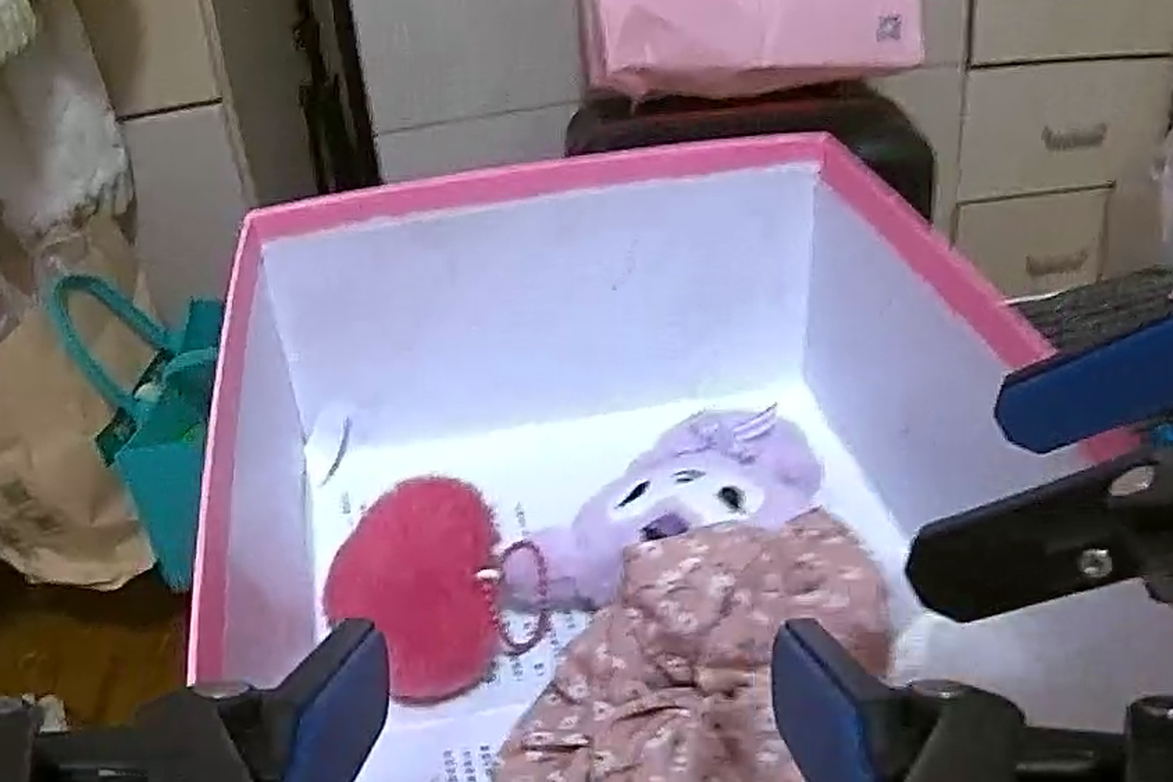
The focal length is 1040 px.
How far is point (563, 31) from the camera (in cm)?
103.5
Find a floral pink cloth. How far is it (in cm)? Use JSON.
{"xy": [666, 667], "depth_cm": 24.1}
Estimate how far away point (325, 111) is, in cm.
128.8
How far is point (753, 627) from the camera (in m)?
0.24
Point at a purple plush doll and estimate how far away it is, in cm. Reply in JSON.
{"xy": [680, 484], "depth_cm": 31.2}
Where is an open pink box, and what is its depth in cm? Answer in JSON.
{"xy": [516, 179], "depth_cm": 33.8}
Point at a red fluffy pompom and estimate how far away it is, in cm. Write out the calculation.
Pixel: (417, 582)
Opposite edges: (409, 480), (412, 702)
Apparent size = √((412 - 409)² + (702 - 480)²) = 222 px
Real size ≈ 6.5 cm
Depth = focal length · real size / apparent size = 1040 · 6.5 / 222 = 30.5 cm
